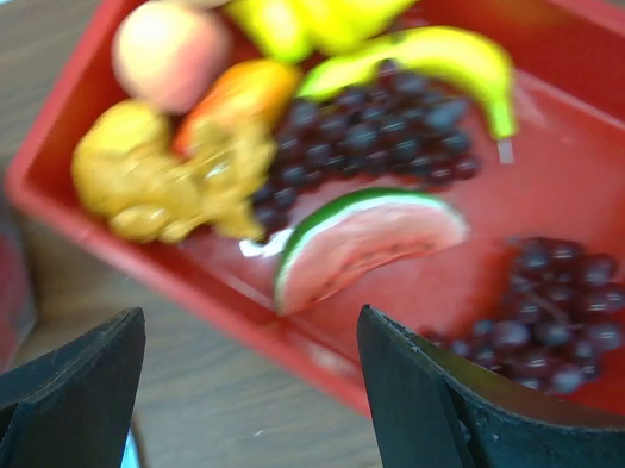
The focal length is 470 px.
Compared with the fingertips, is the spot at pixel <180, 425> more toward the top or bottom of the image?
bottom
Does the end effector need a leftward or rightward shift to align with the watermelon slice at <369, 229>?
right
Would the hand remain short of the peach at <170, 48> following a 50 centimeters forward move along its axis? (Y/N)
N
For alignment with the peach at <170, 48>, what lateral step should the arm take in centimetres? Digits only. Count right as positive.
-5.4
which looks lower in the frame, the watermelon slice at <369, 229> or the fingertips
the fingertips
